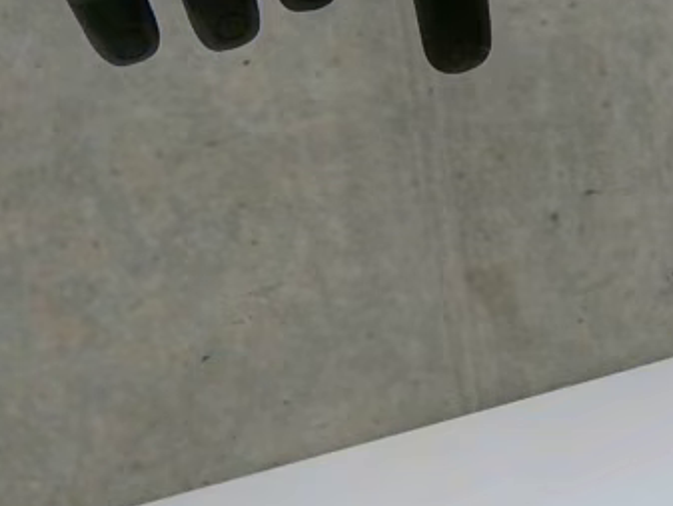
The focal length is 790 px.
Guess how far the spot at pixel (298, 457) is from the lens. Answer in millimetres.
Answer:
653 mm.
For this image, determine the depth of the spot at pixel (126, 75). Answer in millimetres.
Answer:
595 mm.
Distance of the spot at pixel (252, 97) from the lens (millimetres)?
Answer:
612 mm.
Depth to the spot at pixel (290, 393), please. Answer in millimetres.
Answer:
647 mm.
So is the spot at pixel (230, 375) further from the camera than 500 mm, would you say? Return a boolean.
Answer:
True
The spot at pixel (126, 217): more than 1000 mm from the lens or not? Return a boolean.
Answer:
False
